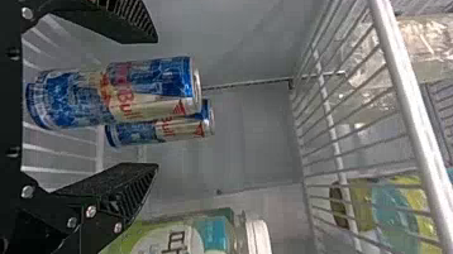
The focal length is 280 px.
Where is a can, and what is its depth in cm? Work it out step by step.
Position in the image: (170, 129)
Edge pixels: (111, 143), (213, 115)
Size in the image = √((213 − 111)² + (143 − 115)²) = 106 px
Real size ≈ 13.4 cm
Depth = focal length × real size / size in the image = 280 × 13.4 / 106 = 35.4 cm
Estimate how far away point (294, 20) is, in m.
0.33
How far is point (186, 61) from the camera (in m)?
0.23
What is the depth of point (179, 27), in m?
0.31
